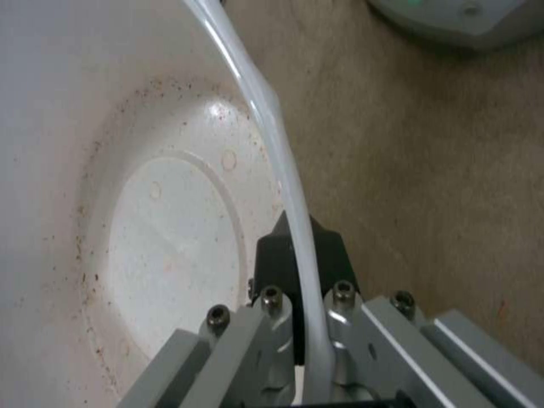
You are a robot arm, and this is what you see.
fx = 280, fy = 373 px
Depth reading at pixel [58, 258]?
19.9cm.
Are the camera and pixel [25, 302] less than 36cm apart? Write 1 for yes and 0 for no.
1
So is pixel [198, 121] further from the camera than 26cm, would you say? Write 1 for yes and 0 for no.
0
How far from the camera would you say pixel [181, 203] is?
19.3cm.
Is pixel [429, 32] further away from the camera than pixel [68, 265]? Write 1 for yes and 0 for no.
1
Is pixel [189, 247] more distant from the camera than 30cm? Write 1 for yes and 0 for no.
0
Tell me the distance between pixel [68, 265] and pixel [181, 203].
9.4cm.
